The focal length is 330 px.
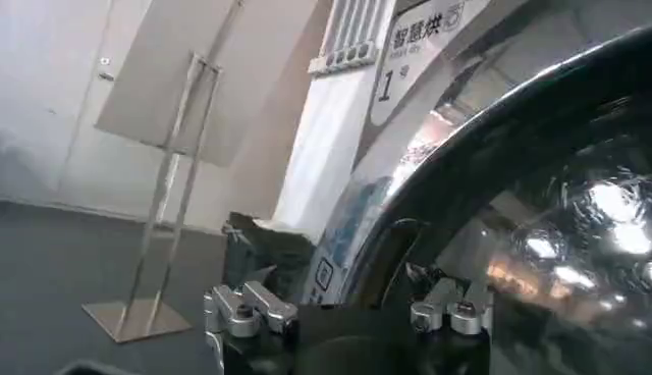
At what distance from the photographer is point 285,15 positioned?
1.311 meters

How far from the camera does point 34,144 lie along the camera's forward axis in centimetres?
227.9

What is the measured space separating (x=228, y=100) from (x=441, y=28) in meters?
1.169

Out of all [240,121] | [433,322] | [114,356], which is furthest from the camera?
[240,121]

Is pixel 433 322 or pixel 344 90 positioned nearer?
pixel 433 322

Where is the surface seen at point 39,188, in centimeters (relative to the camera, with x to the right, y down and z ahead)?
(-207.0, -3.1, 234.8)

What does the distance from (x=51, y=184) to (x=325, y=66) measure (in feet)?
7.197

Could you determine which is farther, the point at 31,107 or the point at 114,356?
the point at 31,107

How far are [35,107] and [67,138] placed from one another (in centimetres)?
25.8

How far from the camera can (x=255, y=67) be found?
1329 millimetres

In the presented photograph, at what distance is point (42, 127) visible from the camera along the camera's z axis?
2.286m

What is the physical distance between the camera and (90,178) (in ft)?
8.283

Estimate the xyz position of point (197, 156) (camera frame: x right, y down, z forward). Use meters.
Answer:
(-0.514, -0.141, 1.300)

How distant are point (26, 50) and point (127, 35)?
0.615m

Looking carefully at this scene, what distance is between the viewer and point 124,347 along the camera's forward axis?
1011mm

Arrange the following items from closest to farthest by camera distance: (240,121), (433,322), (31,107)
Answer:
(433,322) < (240,121) < (31,107)

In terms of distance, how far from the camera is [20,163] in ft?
7.406

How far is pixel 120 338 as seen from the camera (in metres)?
1.039

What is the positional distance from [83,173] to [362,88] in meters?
2.264

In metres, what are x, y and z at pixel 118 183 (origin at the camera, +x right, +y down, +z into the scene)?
(-1.683, -0.067, 2.644)

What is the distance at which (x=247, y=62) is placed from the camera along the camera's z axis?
4.256 feet

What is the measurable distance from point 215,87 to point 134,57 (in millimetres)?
280

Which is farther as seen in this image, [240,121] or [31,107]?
[31,107]
